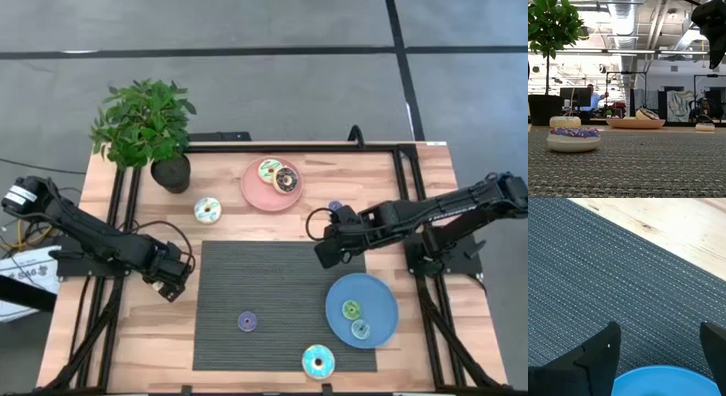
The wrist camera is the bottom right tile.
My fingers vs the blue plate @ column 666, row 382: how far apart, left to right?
Right: 1.7 cm
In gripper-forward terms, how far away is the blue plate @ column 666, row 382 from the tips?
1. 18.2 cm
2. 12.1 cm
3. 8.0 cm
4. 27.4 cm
3
